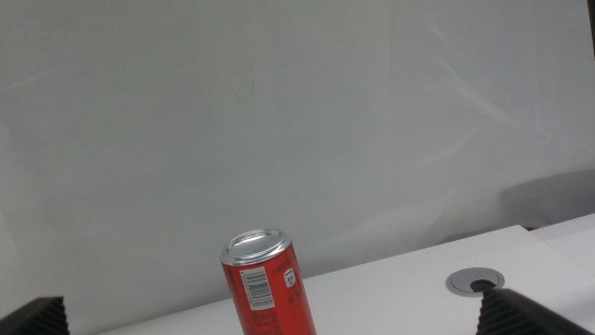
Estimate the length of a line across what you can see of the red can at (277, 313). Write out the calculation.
Real size ≈ 5.0 cm
Edge pixels: (241, 324), (307, 306)
Size in the image = √((307 - 241)² + (324 - 306)²) = 68 px
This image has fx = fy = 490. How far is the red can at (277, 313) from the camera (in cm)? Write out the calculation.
Depth = focal length × real size / size in the image = 490 × 5.0 / 68 = 36.0 cm
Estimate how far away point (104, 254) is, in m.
0.593
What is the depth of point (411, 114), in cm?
59.0
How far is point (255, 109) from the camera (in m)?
0.565
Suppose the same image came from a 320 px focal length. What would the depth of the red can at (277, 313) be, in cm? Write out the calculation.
Depth = focal length × real size / size in the image = 320 × 5.0 / 68 = 23.5 cm
